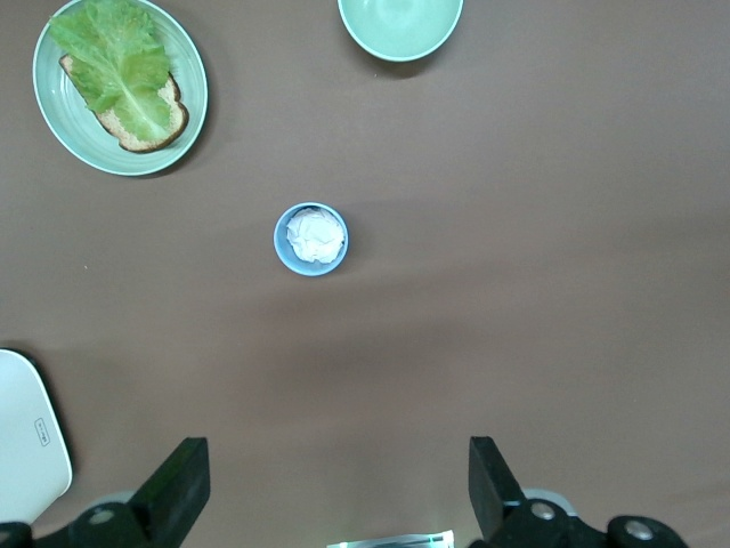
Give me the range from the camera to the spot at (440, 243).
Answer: 0.578 meters
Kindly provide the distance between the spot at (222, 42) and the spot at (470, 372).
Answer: 0.528 meters
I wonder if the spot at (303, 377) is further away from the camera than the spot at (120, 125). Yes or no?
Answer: yes
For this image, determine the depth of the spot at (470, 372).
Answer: 0.617 meters
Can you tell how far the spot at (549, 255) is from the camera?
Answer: 0.583 meters
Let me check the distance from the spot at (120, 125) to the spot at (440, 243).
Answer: 0.414 meters
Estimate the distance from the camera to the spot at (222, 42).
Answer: 0.525 meters
